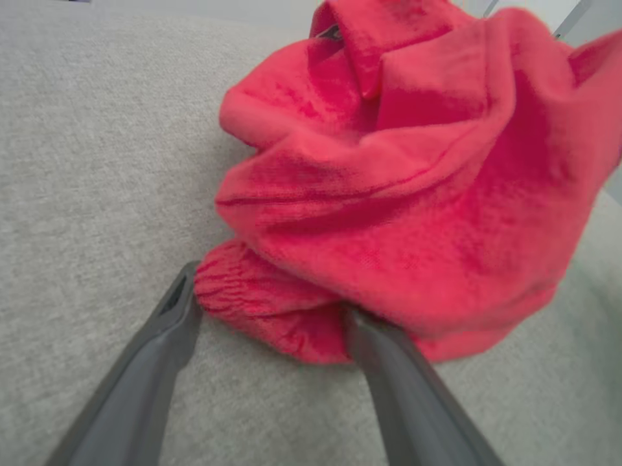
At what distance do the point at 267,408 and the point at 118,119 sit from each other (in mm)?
133

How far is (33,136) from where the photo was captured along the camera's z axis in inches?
4.22

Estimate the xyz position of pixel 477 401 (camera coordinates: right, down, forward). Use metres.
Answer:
(0.067, 0.068, 0.131)

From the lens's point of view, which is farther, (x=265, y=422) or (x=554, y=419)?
(x=554, y=419)

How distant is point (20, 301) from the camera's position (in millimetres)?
73

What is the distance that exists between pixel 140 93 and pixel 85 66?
0.03 metres

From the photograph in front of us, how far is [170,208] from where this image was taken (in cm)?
11.5

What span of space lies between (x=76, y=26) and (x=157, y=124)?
10.6 centimetres

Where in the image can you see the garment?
[380, 193]

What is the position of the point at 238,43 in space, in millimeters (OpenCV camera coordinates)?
(-59, -153, 255)

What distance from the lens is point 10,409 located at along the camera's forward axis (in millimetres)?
60

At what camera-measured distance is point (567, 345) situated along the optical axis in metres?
0.19

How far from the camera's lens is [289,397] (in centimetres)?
9.4

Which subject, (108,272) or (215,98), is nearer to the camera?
(108,272)

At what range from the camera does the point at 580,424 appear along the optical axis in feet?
0.51

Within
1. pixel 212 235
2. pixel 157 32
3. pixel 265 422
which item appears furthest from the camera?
pixel 157 32

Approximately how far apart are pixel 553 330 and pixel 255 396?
191 mm

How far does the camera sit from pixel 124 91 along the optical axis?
0.15 metres
